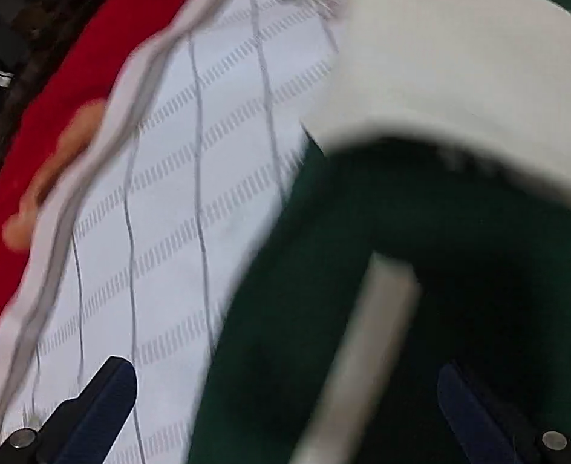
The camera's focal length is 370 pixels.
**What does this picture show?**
A close, blurry view of dark green and cream fabric lying on a white quilted surface beside red fabric, with two dark gripper fingers at the bottom corners.

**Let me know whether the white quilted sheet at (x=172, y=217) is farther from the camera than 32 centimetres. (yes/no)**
No

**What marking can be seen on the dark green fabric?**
It has a pale, whitish stripe.

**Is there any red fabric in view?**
Yes, there is red fabric at the upper left.

